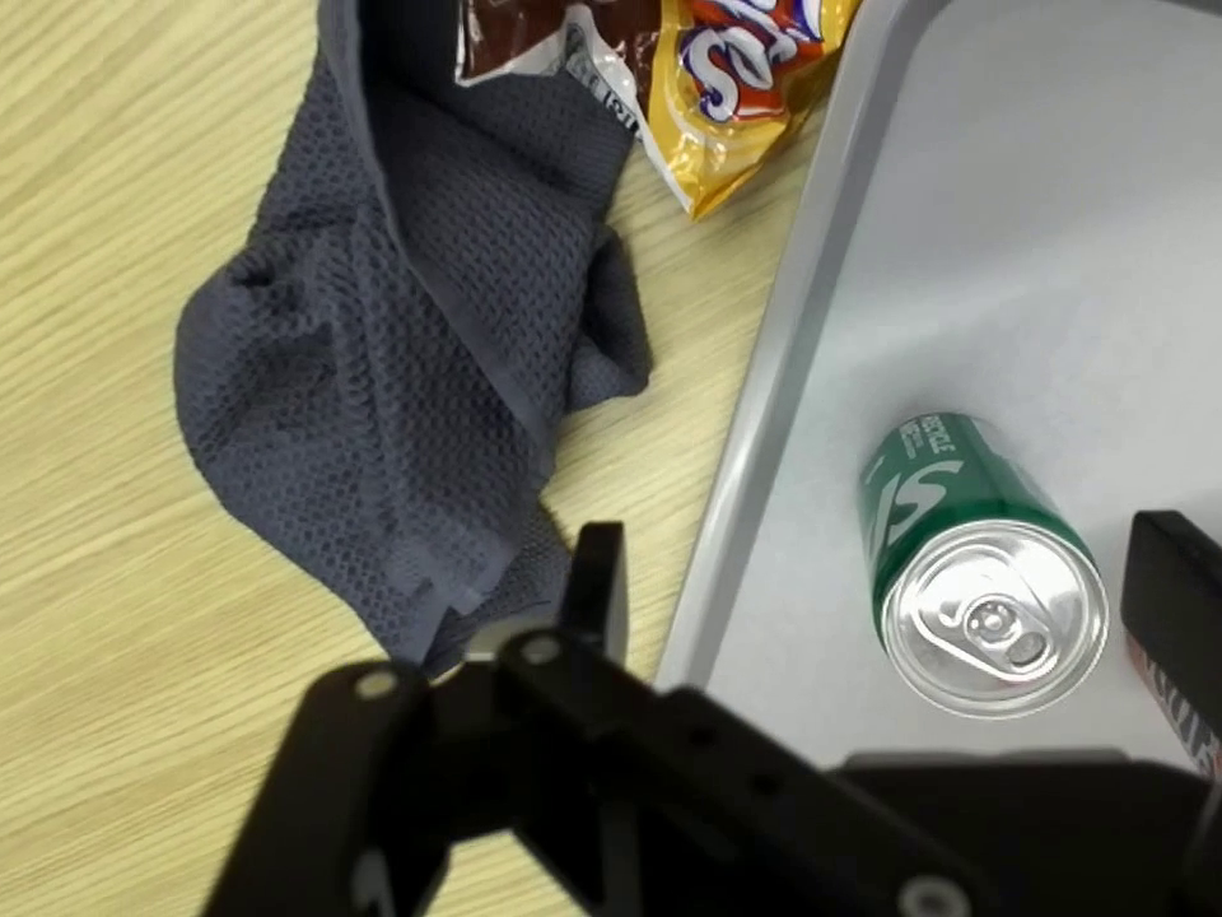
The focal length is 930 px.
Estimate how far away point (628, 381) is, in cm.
31.3
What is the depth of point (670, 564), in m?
0.354
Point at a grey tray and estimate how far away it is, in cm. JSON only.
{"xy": [1148, 250], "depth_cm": 30.2}
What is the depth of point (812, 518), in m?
0.340
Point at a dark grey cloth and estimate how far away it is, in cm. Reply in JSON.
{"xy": [419, 320], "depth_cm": 28.1}
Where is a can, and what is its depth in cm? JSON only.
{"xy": [990, 596], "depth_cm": 21.1}
